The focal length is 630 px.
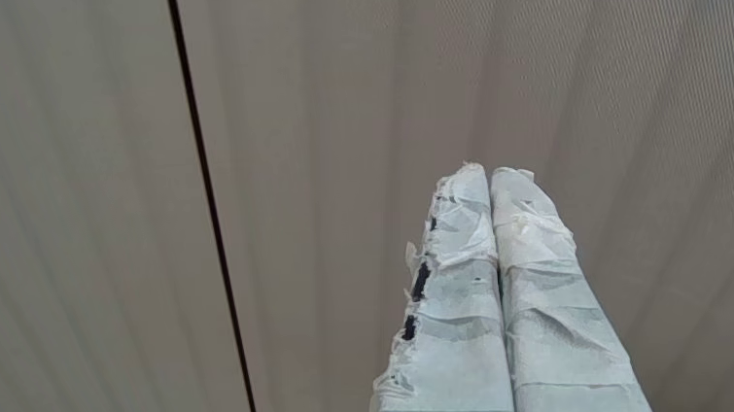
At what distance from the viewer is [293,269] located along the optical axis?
43.4 cm

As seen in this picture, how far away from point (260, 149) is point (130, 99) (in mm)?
72

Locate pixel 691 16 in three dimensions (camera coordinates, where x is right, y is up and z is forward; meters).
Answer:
(0.152, 0.089, 0.283)

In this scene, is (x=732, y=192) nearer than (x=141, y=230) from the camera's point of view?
Yes

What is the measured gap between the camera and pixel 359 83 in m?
0.332

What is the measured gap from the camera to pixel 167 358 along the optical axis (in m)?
0.521

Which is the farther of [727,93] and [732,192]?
[732,192]

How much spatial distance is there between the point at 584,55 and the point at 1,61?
0.301 metres

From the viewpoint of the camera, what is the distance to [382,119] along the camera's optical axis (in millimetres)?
345

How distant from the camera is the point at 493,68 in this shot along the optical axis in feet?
1.036

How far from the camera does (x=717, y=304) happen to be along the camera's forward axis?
0.408 metres

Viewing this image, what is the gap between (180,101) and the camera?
35.5 centimetres

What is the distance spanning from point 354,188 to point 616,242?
0.167 m

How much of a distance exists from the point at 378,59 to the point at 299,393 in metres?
0.322

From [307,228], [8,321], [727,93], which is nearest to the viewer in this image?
[727,93]

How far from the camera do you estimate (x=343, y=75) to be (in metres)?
0.330

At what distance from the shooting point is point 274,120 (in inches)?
13.98

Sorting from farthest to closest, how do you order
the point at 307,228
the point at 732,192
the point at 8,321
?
the point at 8,321, the point at 307,228, the point at 732,192

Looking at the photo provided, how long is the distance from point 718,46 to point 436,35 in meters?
0.137

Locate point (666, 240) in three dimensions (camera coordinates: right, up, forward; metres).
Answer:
(0.187, -0.021, 0.376)

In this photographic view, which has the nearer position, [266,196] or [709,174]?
[709,174]

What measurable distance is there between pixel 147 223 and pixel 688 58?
333 mm

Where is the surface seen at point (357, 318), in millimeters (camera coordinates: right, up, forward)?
(-6, -82, 460)
